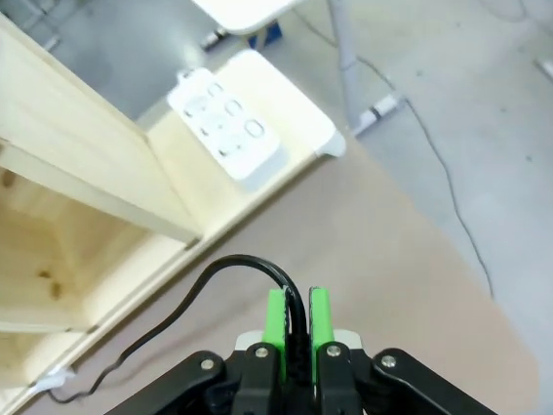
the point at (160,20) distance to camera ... 2.05 meters
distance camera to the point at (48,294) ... 0.37 meters
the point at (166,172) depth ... 0.46 meters
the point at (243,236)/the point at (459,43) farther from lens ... The point at (459,43)
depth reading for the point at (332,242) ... 0.43 meters
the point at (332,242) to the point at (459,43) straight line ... 1.54 meters
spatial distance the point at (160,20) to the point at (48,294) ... 2.21 meters
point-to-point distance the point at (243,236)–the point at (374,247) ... 0.17 meters
